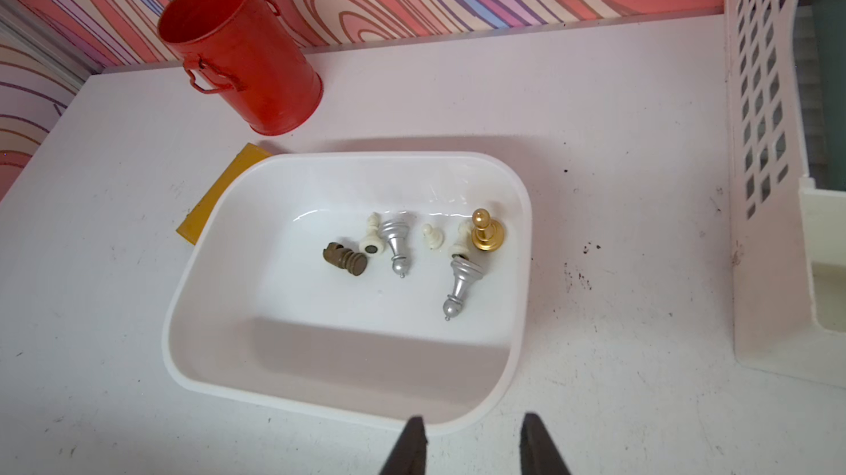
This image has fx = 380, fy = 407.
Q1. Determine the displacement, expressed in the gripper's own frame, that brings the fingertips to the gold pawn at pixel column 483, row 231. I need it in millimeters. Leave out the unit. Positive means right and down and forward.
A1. [+5, +54, +198]

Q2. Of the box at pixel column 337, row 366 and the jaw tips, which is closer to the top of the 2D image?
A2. the box at pixel column 337, row 366

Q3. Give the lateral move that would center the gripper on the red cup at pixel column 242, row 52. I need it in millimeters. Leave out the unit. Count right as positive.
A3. -214

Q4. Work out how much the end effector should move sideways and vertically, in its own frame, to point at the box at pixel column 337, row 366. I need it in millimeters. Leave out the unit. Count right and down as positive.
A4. [-106, +138]

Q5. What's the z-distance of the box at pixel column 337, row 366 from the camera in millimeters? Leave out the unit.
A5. 292

